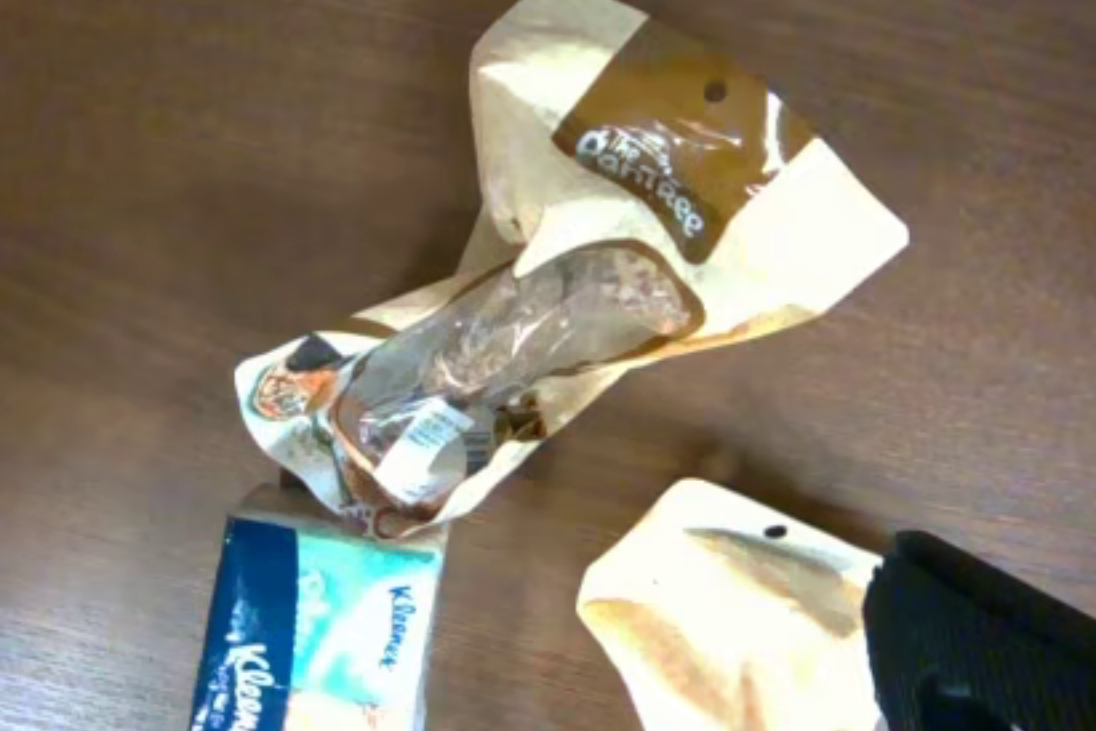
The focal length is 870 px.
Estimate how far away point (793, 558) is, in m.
0.306
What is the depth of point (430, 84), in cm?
33.9
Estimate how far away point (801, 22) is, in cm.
32.6
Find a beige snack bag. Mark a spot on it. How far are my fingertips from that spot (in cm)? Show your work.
Where the fingertips would meet: at (440, 586), depth ≈ 9.5 cm
Beige snack bag: at (681, 228), depth ≈ 29.4 cm
Forward = object depth − fingertip depth = 29.4 − 9.5 = 19.9 cm
Right of the fingertips ≈ 8.0 cm
Down from the fingertips ≈ -5.1 cm
Total distance = √(forward² + right² + down²) = √(19.9² + 8.0² + (-5.1)²) = 22.0 cm
